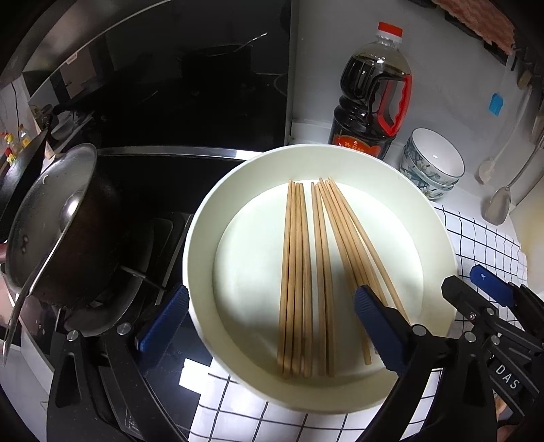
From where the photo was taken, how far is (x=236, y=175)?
0.225 meters

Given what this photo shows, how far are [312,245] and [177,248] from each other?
173 mm

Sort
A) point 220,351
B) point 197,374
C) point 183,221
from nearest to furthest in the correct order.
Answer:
1. point 220,351
2. point 197,374
3. point 183,221

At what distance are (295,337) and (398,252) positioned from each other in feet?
0.550

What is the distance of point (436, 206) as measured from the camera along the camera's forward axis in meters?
0.288

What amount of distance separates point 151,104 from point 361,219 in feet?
1.301

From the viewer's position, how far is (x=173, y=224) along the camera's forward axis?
0.900 ft

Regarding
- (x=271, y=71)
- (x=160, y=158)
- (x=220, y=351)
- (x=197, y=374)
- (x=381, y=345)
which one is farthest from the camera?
(x=160, y=158)

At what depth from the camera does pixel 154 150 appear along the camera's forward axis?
1.205 feet

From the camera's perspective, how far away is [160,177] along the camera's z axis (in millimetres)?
330

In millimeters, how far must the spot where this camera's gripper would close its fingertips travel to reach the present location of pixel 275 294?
87

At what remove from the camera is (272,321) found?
0.195 m

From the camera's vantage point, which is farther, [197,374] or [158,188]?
[158,188]

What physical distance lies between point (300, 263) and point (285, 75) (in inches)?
9.39

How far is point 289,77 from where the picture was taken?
224 mm

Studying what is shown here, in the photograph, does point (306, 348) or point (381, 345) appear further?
point (306, 348)

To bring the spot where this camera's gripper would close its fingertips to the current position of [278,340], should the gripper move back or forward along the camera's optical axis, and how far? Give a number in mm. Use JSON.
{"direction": "forward", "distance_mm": 53}

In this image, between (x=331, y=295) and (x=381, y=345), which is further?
(x=331, y=295)

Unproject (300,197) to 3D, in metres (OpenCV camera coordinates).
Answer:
(0.037, -0.039, 0.269)

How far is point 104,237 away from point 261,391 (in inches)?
7.55

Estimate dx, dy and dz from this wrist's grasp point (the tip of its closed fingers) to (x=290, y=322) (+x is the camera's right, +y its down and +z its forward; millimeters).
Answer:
(18, 59, 62)

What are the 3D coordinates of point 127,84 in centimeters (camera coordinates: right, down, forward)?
(-26.6, -26.2, 24.4)

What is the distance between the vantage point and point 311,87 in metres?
0.299

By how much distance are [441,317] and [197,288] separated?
0.252 meters

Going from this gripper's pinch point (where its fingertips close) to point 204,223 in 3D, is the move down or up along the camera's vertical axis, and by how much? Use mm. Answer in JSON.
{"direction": "up", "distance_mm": 38}

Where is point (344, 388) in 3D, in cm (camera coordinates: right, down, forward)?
(6.9, 15.4, 14.6)

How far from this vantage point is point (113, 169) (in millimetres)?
362
